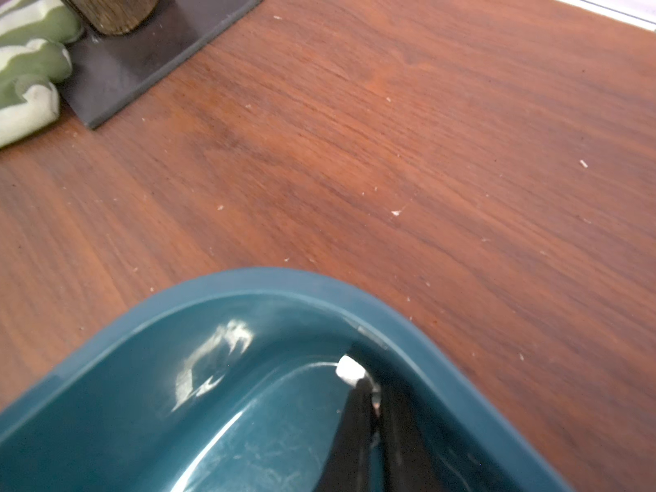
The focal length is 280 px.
Q: Next, the distance between the surface at column 308, row 56 and the surface at column 138, row 255.
A: 15.3 cm
Q: Give me the depth of the surface at column 308, row 56.
A: 18.9 cm
Q: Which is the more distant of the surface at column 138, row 255 and the surface at column 480, row 162?
A: The surface at column 138, row 255
